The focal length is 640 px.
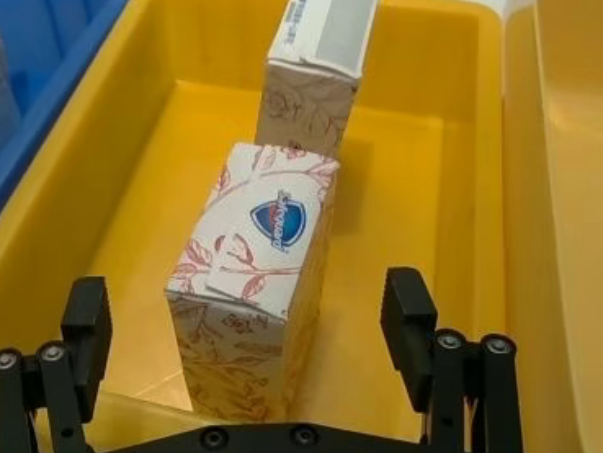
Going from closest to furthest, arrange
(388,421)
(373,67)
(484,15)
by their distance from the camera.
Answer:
(388,421), (484,15), (373,67)

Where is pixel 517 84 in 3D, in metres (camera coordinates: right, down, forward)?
(0.081, -0.054, 0.253)

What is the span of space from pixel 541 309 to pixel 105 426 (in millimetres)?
128

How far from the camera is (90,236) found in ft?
0.950

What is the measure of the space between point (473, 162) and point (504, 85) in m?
0.041

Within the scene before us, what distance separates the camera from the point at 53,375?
0.137 metres

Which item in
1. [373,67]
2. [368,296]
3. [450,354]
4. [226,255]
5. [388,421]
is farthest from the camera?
[373,67]

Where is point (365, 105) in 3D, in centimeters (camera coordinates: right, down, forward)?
(3.5, -6.9, 37.1)

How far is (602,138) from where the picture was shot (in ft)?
1.231

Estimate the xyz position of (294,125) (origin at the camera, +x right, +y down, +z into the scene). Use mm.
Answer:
(-3, -40, 257)

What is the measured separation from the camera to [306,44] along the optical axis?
0.243 m

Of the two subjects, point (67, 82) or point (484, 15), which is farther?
point (484, 15)

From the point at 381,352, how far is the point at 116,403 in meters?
0.128

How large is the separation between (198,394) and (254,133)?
0.171 metres

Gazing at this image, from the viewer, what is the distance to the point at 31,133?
25.2 cm

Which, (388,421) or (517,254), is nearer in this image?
(517,254)

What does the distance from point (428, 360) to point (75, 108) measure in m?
0.184

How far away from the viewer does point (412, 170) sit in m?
0.348

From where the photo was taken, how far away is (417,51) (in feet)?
1.124

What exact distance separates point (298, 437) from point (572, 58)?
1.058ft

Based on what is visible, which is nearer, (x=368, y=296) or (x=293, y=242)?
(x=293, y=242)

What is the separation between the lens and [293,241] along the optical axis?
0.599ft

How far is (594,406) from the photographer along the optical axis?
278 millimetres
